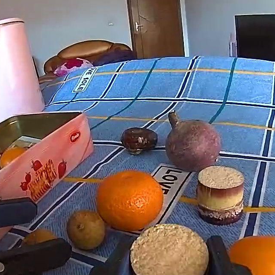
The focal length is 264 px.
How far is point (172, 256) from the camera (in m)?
0.104
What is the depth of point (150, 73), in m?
0.474
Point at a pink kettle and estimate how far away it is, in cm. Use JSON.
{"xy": [5, 71], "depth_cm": 40.6}
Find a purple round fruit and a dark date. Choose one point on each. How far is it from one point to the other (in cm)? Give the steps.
Purple round fruit: pixel (193, 144), depth ≈ 21.7 cm
Dark date: pixel (139, 140), depth ≈ 26.8 cm
Gap in the image plane ≈ 5.2 cm
Depth gap = 26.8 − 21.7 = 5.1 cm
Total distance = √(gap in the image plane² + depth gap²) = √(5.2² + 5.1²) = 7.3 cm
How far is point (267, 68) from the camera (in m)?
0.405
